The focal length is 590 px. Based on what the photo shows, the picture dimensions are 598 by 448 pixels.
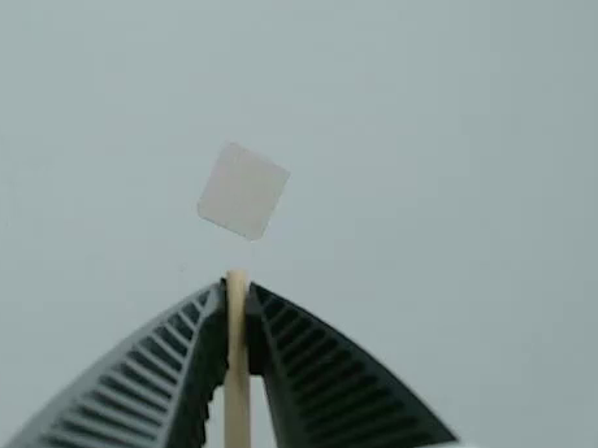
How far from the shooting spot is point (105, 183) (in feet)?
1.22

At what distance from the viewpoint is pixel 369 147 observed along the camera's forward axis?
16.94 inches

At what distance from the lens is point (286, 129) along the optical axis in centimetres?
40.5

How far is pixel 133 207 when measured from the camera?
38.1 centimetres

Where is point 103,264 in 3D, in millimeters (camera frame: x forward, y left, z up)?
(384, 127, -26)

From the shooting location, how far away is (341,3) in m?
0.40

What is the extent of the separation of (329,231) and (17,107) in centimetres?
22.4

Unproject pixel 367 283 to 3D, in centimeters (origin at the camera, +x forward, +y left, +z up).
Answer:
(45.9, -5.2, -4.6)

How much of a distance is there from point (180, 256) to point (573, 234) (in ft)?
1.08

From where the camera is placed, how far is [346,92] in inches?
16.36

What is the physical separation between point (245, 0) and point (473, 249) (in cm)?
26.3

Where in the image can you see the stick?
(237, 407)

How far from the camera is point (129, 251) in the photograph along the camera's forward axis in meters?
0.39

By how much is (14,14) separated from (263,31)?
15.2 cm

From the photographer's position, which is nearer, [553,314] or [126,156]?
[126,156]

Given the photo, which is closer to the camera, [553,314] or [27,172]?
[27,172]

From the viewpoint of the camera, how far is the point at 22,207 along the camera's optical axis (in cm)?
36.0
